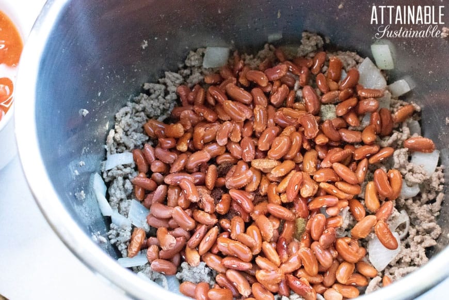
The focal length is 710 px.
The estimated distance from pixel (x=9, y=41) to the diced onion seen at (x=101, y=195) is 11.9 cm.
The estimated distance from pixel (x=346, y=242) to pixel (x=62, y=253) is 17.1 cm.
The range from the camera to the diced onion seen at (x=101, y=195) is 42.5 cm.
From the viewpoint of this photo, pixel (x=9, y=41) is 45.2 cm away.
The camera is separated from pixel (x=288, y=151) by 42.9 cm.
Looking through the camera, pixel (x=346, y=242) is about 40.8 cm away.
